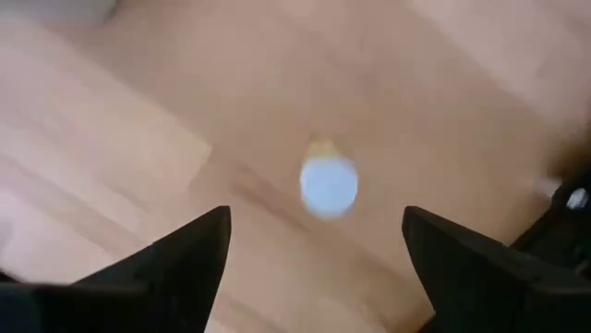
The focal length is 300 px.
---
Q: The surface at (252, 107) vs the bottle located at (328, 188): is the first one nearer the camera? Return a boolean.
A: False
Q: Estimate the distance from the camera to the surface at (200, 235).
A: 7.8 cm.
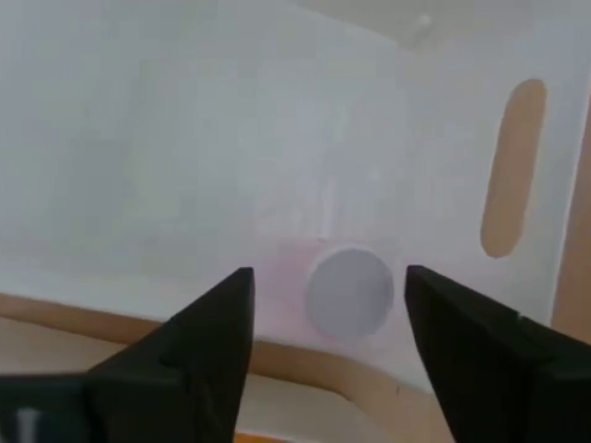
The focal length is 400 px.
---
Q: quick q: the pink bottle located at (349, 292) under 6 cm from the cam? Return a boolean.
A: False
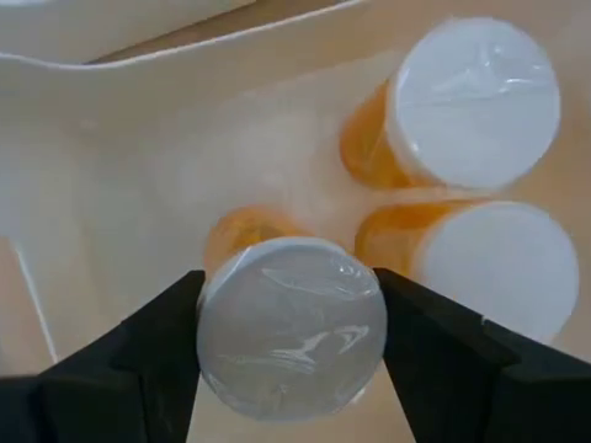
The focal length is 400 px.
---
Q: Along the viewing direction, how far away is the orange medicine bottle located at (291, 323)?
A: Estimated at 8.9 cm.
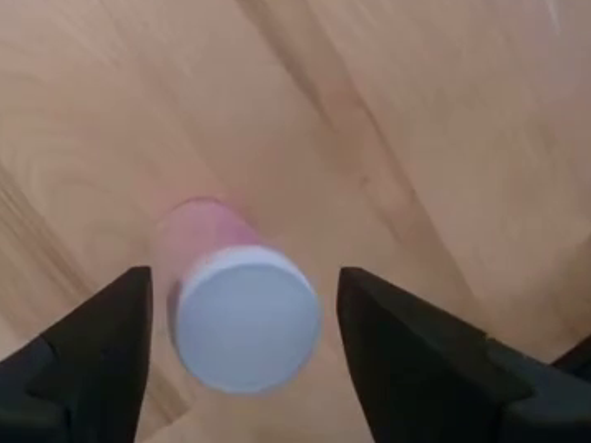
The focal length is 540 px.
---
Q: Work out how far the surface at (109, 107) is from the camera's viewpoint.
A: Depth: 13.5 cm.
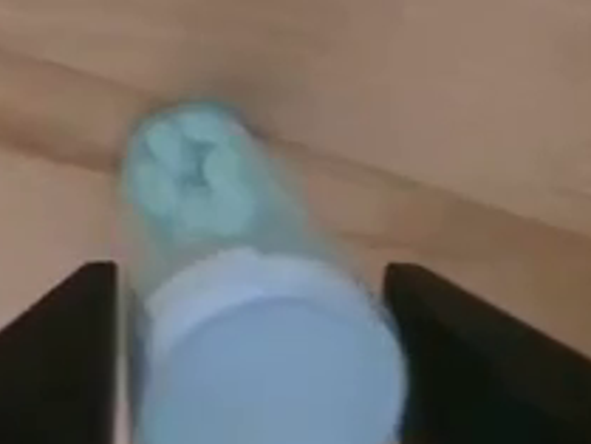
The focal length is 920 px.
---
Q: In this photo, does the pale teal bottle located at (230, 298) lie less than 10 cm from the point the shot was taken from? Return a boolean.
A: True
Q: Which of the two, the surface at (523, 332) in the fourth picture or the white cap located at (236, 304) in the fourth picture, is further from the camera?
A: The surface at (523, 332) in the fourth picture is farther.
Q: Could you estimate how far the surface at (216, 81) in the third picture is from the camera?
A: I'd say 16.5 cm.
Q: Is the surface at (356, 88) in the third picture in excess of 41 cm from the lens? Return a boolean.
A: False
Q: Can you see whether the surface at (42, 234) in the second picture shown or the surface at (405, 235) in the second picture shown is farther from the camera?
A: The surface at (405, 235) in the second picture shown is further away.
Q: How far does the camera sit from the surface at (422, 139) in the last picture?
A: Close to 15.1 cm.
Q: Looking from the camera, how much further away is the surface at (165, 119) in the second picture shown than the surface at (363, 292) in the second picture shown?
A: Looks like 6.0 cm.
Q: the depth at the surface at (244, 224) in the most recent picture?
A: Estimated at 9.8 cm.
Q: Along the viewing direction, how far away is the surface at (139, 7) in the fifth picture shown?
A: Its depth is about 13.0 cm.
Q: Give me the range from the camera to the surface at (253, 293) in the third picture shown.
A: It's about 8.7 cm away.
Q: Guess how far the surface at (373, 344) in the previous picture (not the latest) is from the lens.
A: Its depth is about 9.4 cm.
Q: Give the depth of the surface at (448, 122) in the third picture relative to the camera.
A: The camera is 10.8 cm from the surface at (448, 122) in the third picture.
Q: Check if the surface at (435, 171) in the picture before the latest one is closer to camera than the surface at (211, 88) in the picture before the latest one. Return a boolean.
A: False
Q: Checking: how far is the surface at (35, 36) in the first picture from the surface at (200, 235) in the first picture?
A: About 20.0 cm apart.
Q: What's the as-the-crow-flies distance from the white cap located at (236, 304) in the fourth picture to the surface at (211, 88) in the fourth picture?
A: Looks like 7.2 cm.
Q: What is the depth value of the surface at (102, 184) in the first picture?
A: The surface at (102, 184) in the first picture sits about 21.2 cm away.
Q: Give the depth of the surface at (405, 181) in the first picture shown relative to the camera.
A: I'd say 20.2 cm.
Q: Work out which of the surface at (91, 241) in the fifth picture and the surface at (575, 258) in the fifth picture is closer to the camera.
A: It looks like the surface at (91, 241) in the fifth picture is nearer.
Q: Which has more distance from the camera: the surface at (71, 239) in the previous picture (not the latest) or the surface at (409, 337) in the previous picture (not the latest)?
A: That would be the surface at (71, 239) in the previous picture (not the latest).
